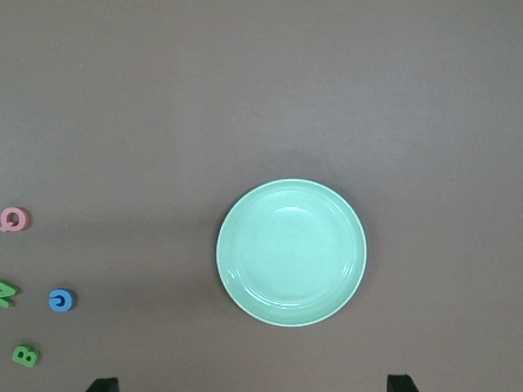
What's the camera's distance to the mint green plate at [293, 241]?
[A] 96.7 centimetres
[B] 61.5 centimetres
[B]
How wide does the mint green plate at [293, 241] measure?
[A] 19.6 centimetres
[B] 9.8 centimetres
[A]
